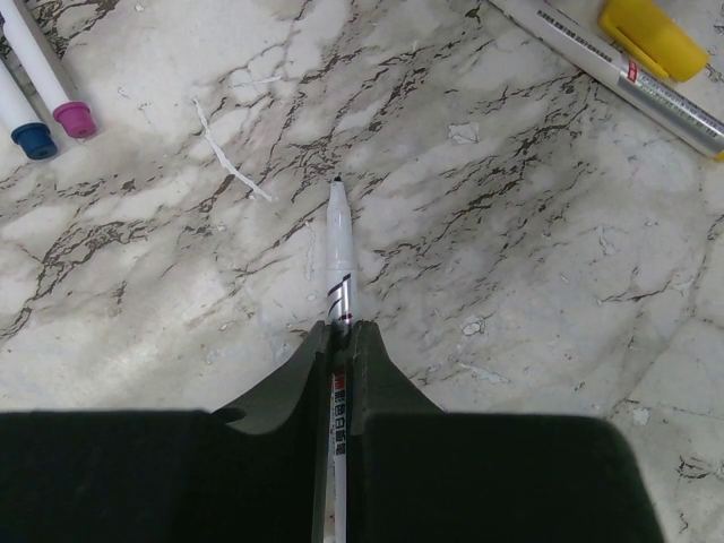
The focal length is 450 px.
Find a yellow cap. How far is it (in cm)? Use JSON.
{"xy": [652, 39], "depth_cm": 15.4}
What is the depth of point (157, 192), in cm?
14.8
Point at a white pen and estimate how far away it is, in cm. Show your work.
Pixel: (677, 113)
Edge pixels: (604, 84), (623, 57)
Size in pixels = sqrt((623 - 604)**2 + (84 - 57)**2) = 33 px
True size ~ 1.2 cm
Depth = focal length * true size / size in pixels = 450 * 1.2 / 33 = 16.4 cm
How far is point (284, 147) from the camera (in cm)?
15.2
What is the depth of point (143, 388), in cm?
14.8
